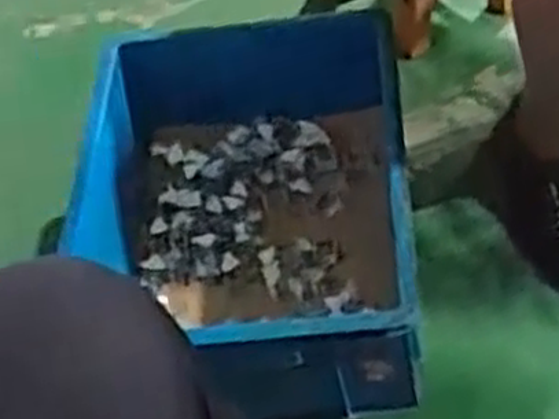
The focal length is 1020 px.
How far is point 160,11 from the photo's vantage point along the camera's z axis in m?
1.322

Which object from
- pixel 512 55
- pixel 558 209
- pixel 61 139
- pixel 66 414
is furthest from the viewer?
pixel 61 139

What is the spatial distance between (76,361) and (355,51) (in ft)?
2.161

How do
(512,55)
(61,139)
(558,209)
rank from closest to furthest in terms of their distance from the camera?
(558,209) → (512,55) → (61,139)

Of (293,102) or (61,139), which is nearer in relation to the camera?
(293,102)

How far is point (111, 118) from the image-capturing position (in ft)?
3.361

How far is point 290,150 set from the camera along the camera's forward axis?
1.064m

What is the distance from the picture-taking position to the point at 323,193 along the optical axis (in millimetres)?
1046

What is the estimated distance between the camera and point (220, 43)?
102.8cm

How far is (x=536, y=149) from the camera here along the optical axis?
98.9 cm

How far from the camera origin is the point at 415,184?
3.649 feet

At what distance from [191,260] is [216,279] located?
31mm

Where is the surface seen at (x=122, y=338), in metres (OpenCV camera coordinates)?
(-0.065, 0.053, 0.426)

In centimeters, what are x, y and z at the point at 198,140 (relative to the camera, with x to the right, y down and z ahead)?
(-8.5, -7.2, 108.3)

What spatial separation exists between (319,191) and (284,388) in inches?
10.86

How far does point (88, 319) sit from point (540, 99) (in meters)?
0.640

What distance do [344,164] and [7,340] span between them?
26.08 inches

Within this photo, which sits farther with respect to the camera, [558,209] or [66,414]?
[558,209]

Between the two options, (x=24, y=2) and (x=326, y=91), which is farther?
(x=24, y=2)

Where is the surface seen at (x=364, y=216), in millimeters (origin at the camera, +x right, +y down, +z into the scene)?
(86, 7, 1028)

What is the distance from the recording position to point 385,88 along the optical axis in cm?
104.4

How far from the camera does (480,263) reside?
1.009 meters

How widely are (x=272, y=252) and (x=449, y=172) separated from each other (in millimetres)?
231
